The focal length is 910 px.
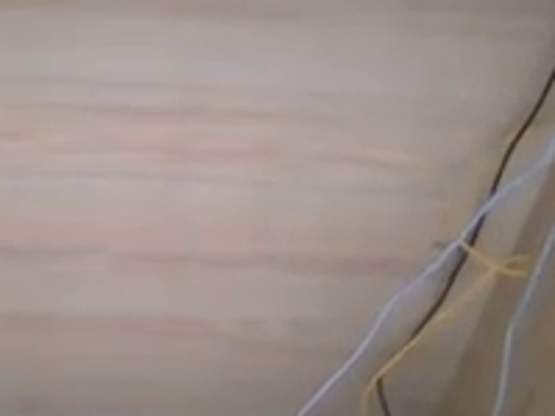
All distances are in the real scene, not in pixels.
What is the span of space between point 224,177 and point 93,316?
0.25 meters

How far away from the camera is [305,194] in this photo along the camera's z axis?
104.0cm

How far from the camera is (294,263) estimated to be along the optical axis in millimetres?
1101

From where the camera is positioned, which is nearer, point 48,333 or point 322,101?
point 322,101

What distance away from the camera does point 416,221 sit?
1086mm

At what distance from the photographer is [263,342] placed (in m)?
1.18

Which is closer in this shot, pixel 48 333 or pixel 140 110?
pixel 140 110

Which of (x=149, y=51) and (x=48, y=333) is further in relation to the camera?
(x=48, y=333)

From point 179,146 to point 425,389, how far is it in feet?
1.69

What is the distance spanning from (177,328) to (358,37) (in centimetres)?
41.9

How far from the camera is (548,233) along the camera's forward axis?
1.05 metres

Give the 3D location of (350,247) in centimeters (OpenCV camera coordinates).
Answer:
(8.4, 4.8, 109.6)

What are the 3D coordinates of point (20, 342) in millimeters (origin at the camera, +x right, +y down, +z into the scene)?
(-305, 163, 1119)

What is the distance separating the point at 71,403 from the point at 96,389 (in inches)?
1.77

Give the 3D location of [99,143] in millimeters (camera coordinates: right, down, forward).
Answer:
(-176, -62, 957)

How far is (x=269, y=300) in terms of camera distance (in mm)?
1135

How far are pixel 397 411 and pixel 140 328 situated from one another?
0.39 meters

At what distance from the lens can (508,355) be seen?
112.4cm

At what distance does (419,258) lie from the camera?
112.4 cm

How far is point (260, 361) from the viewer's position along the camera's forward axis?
1.20 meters

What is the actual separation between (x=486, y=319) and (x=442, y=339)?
64 mm
